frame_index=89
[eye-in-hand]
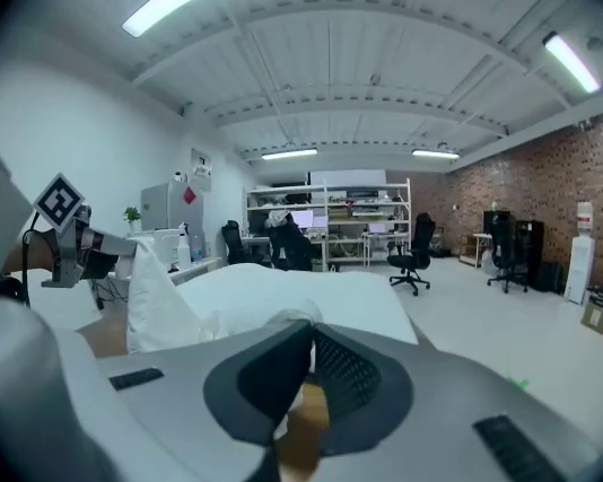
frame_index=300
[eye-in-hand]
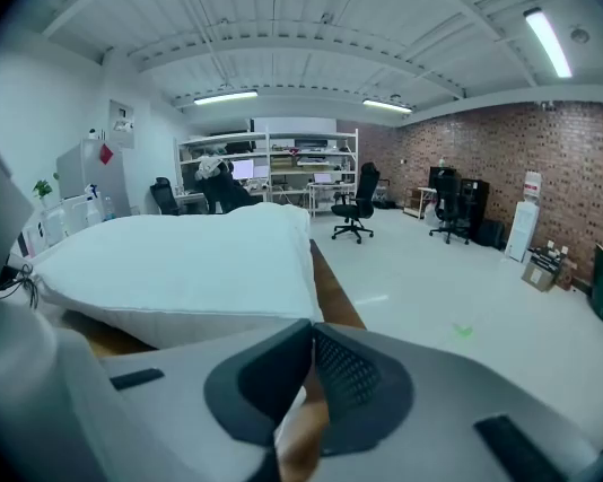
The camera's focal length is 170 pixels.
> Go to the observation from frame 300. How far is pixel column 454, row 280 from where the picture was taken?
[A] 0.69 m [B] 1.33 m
[B]
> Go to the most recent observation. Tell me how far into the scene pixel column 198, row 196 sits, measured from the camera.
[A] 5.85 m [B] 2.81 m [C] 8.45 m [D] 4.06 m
[B]
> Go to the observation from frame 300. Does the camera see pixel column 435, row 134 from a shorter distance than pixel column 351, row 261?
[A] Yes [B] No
[B]
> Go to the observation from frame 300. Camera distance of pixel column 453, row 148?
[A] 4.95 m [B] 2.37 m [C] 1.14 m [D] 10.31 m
[B]
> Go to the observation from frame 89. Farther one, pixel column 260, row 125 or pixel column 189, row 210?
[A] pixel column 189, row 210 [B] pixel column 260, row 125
[B]
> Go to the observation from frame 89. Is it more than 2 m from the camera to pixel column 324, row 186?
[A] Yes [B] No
[A]
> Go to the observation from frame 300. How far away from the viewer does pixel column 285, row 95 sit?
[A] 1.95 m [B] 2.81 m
[B]
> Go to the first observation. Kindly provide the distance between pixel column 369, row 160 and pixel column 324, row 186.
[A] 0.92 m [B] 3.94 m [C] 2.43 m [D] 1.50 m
[D]
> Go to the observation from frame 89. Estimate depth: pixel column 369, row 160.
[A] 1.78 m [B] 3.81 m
[B]
